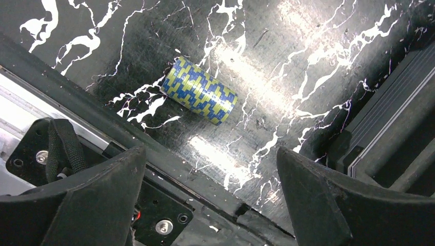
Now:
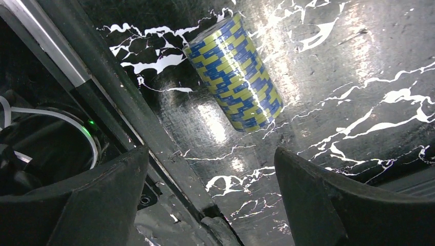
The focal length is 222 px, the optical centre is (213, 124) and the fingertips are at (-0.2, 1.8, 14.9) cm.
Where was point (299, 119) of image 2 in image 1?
[261, 102]
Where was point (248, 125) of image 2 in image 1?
[220, 116]
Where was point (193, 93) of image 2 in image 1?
[181, 118]
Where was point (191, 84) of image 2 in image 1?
[176, 113]
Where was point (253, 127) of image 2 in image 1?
[224, 116]
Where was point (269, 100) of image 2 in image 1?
[225, 94]
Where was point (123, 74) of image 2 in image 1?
[131, 127]
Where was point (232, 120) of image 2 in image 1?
[210, 119]
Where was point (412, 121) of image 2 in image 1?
[340, 68]
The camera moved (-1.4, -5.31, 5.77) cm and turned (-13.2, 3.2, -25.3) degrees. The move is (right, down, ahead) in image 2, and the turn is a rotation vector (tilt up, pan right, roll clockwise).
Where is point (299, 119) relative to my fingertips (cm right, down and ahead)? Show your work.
In image 1: (261, 102)
Lens distortion: small
With the camera's turn undone = (261, 102) rotated by (13.2, -3.2, 25.3) degrees = (266, 72)
Disparity in y = 72 − 119 = -47 px
Pixels from centre = 72 − 124 = -52 px
Depth = (focal length × move down − pixels from centre × move ahead) / disparity = (222 × (-5.31) − (-52) × 5.77) / (-47) = (-1178.82 − (-300.04)) / (-47) = -878.78 / (-47) = 18.7 cm
Right of the camera = (x − centre x) × depth / focal length = (299 − 213) × 18.7 / 222 = 7.2 cm
Down from the camera = (y − centre y) × depth / focal length = (119 − 124) × 18.7 / 222 = -0.4 cm
Offset = (right, down, depth) − fingertips = (7.2, -0.4, 18.7) − (-0.2, 1.8, 14.9) = (7.4, -2.2, 3.8) cm
Between the fingers? no
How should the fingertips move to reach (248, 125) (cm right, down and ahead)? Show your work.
In image 1: (220, 116)
Lens distortion: small
With the camera's turn undone = (220, 116) rotated by (13.2, -3.2, 25.3) degrees = (222, 66)
Disparity in y = 66 − 125 = -59 px
Pixels from centre = 66 − 124 = -58 px
Depth = (focal length × move down − pixels from centre × move ahead) / disparity = (222 × (-5.31) − (-58) × 5.77) / (-59) = (-1178.82 − (-334.66)) / (-59) = -844.16 / (-59) = 14.3 cm
Right of the camera = (x − centre x) × depth / focal length = (248 − 213) × 14.3 / 222 = 2.3 cm
Down from the camera = (y − centre y) × depth / focal length = (125 − 124) × 14.3 / 222 = 0.1 cm
Offset = (right, down, depth) − fingertips = (2.3, 0.1, 14.3) − (-0.2, 1.8, 14.9) = (2.5, -1.7, -0.6) cm
Between the fingers? maybe
